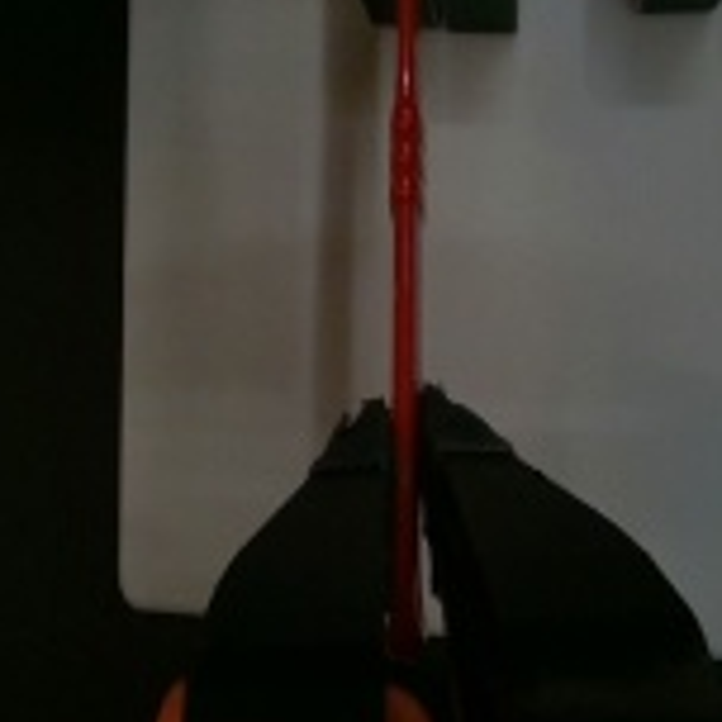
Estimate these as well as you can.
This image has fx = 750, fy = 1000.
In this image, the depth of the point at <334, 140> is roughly 233 mm.
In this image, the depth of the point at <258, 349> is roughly 235 mm.
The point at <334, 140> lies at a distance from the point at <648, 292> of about 100 mm.
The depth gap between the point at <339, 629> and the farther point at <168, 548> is 161 mm.
